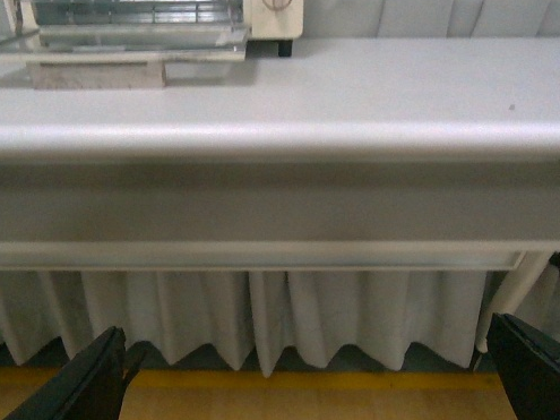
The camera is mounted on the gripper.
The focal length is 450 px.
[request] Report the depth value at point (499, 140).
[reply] 39.8 centimeters.
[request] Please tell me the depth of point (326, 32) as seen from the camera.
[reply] 69.0 centimeters.
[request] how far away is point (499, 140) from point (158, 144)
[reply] 28.9 centimeters.
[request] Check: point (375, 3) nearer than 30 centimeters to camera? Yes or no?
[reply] No.
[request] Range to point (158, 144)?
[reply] 37.4 centimeters.
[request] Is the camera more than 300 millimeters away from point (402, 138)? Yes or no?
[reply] Yes.
